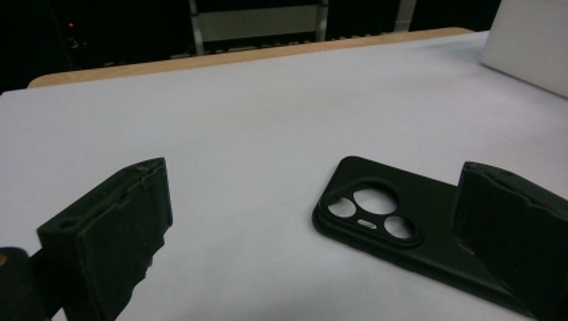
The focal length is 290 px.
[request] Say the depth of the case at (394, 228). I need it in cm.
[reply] approximately 17.8 centimeters
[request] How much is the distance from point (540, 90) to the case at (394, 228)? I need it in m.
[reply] approximately 0.328 meters
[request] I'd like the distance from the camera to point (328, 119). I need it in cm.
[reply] approximately 28.8 centimeters
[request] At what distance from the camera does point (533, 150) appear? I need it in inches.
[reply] approximately 10.1 inches
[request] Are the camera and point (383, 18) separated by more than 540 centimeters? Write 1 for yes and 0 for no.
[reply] 0
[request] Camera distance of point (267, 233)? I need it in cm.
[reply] approximately 18.2 centimeters
